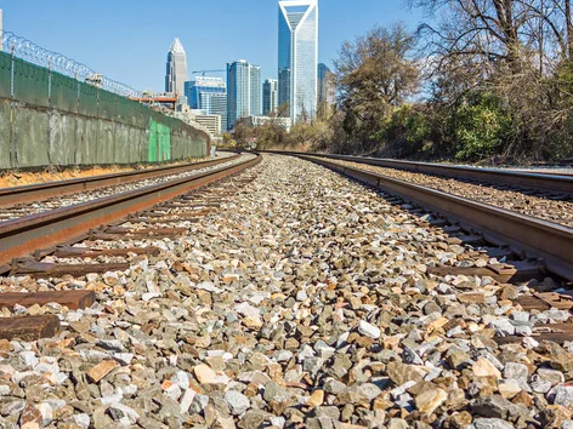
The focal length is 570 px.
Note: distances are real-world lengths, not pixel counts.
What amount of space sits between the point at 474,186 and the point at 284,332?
357 inches

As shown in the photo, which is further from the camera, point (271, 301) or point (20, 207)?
point (20, 207)

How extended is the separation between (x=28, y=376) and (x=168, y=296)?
1.50 metres

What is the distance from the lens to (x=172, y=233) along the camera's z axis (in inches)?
233

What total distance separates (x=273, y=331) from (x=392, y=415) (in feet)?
3.82

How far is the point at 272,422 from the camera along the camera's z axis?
2241 mm

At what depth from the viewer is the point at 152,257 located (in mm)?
4648

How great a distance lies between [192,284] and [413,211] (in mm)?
4268

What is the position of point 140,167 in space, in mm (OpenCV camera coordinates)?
(-6014, -1921, 23078)

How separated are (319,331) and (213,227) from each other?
347 centimetres

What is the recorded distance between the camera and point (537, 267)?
401cm

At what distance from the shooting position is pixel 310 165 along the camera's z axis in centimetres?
2521

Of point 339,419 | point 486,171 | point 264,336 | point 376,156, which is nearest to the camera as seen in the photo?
point 339,419

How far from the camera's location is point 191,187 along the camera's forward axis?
459 inches

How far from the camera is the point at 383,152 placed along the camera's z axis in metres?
40.4

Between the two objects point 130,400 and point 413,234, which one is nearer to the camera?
point 130,400

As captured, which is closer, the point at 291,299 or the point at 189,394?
the point at 189,394

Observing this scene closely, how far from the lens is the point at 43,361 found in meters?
2.50

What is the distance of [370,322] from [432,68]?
27.0 meters

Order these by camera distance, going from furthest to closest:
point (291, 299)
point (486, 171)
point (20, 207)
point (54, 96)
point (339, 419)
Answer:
point (54, 96), point (486, 171), point (20, 207), point (291, 299), point (339, 419)

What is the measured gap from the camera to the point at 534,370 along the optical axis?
8.12 ft

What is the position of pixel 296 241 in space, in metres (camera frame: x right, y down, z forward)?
(0.11, 0.29, 5.99)

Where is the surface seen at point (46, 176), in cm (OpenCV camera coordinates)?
(-633, -101, 1472)
